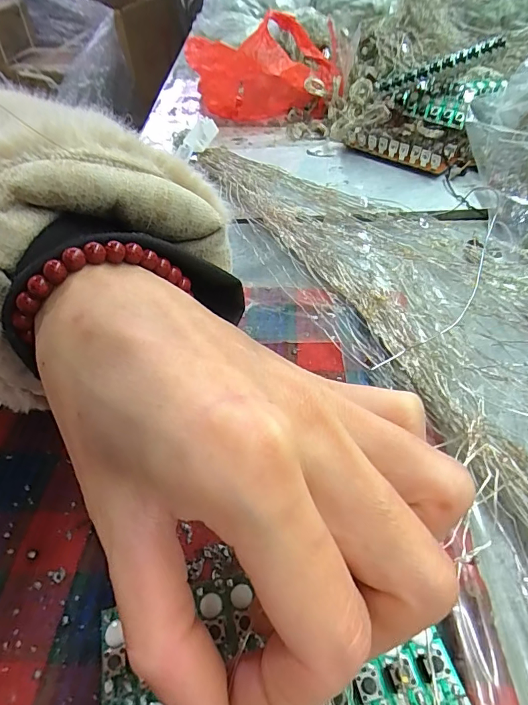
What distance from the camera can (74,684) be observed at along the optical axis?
0.13 metres

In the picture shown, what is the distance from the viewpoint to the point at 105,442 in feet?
0.30

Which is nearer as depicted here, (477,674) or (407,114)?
(477,674)

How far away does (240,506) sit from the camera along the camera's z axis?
0.08m

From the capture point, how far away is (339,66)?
0.44 metres

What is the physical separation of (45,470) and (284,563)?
0.452ft

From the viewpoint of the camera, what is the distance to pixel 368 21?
0.47 m

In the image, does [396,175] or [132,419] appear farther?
[396,175]

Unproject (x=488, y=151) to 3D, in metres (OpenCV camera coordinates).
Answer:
(0.165, -0.148, 0.317)

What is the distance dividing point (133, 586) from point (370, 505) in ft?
0.18

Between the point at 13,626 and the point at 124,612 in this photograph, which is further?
the point at 13,626

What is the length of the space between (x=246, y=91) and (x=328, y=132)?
0.13 metres

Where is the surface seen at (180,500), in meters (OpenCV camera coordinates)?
(-0.016, 0.028, 0.084)

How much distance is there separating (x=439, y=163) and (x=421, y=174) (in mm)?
14

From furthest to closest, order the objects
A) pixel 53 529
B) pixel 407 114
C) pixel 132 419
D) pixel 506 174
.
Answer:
pixel 407 114
pixel 506 174
pixel 53 529
pixel 132 419

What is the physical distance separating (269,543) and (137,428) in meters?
0.03

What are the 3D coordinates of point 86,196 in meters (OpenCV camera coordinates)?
(-0.058, -0.051, 0.138)

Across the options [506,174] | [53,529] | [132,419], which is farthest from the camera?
[506,174]

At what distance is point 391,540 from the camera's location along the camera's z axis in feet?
0.29

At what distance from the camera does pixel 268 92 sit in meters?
0.44

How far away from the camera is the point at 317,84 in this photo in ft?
1.37

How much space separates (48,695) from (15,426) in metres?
0.10

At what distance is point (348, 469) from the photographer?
9.3 centimetres
